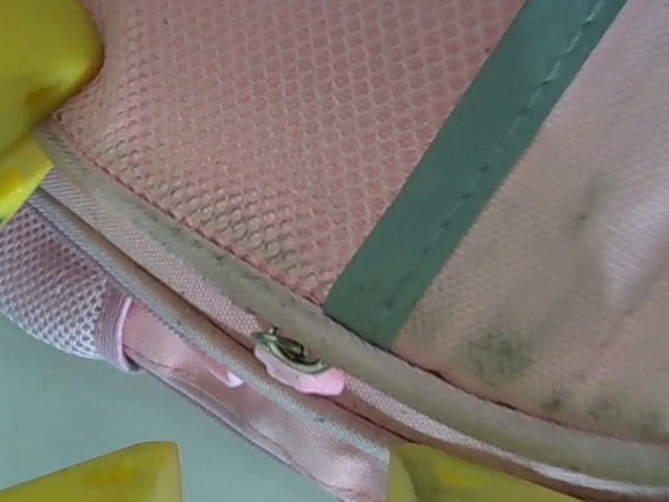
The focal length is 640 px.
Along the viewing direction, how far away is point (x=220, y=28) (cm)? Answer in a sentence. The camera's distance to point (x=220, y=28) comes out to 9.6 cm.
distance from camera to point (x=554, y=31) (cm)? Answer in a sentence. The estimated depth of point (x=554, y=31) from the camera is 8.3 cm.
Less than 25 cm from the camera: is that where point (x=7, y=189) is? Yes
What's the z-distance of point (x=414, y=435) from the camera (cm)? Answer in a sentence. Point (x=414, y=435) appears at a camera distance of 11.7 cm.
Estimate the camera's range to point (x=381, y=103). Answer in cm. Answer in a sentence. Judging by eye, point (x=381, y=103) is 9.0 cm from the camera.
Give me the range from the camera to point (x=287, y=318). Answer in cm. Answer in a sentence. From the lens, point (x=287, y=318) is about 9.3 cm away.
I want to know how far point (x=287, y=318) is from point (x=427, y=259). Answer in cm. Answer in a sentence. Point (x=287, y=318) and point (x=427, y=259) sit about 2.2 cm from each other.
